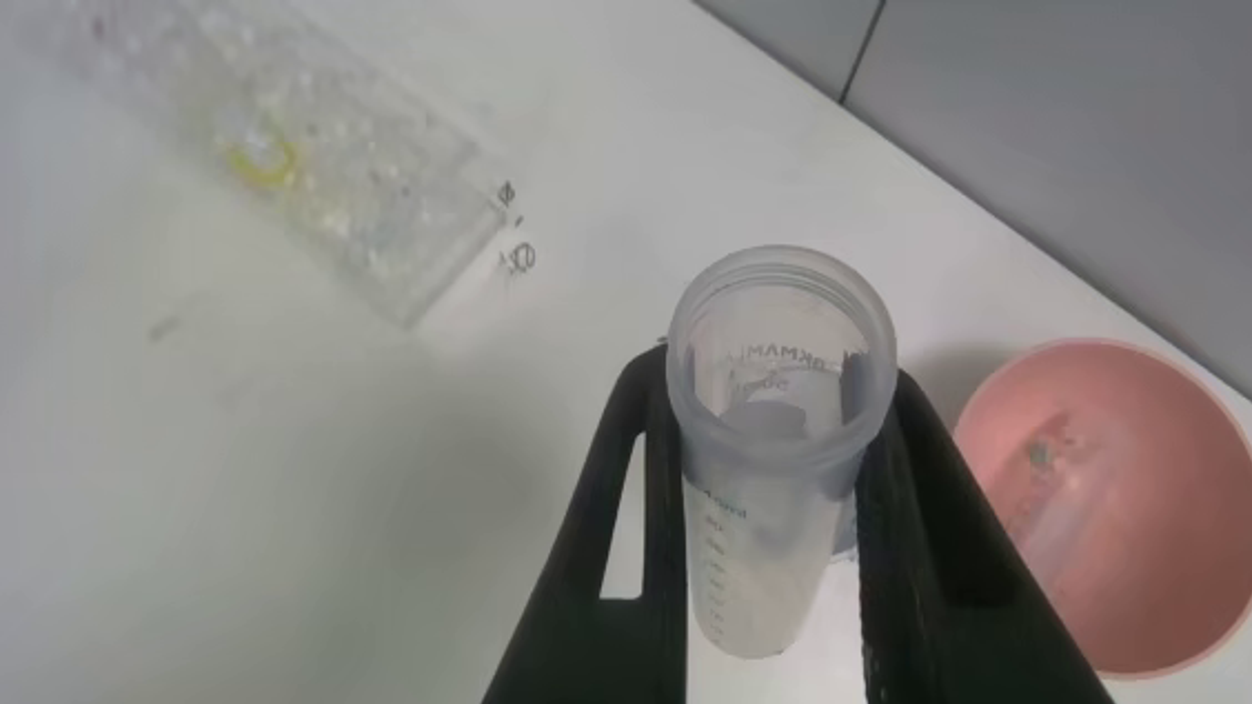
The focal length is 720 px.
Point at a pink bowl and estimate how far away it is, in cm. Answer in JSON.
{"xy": [1102, 443], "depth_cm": 37.1}
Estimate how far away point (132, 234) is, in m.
0.378
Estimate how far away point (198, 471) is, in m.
0.354
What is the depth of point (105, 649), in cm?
33.4
